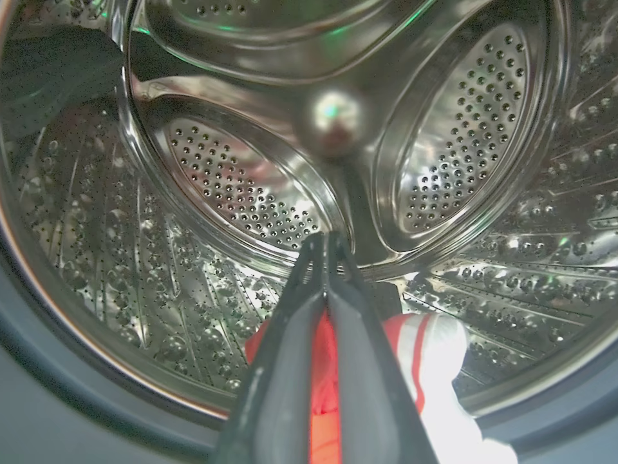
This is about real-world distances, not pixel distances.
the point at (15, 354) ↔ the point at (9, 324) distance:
1.4 cm.
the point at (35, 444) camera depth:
14.5 cm.
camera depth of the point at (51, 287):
16.2 cm.
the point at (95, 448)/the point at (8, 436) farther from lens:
The point at (95, 448).
